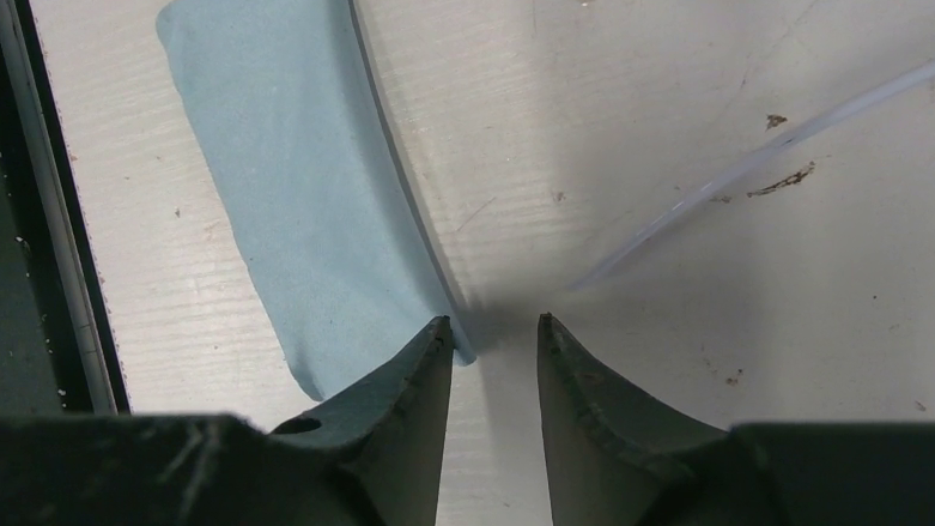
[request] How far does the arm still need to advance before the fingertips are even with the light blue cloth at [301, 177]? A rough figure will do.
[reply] 5 cm.
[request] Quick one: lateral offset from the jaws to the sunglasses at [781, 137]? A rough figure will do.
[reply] 8 cm right.
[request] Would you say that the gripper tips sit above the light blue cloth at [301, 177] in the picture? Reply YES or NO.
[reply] NO.
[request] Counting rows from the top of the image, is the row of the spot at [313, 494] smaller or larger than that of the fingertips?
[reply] Larger.
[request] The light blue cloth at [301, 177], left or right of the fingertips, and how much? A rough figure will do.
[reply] 6 cm left.
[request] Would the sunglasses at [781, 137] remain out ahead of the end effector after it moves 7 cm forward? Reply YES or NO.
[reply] NO.
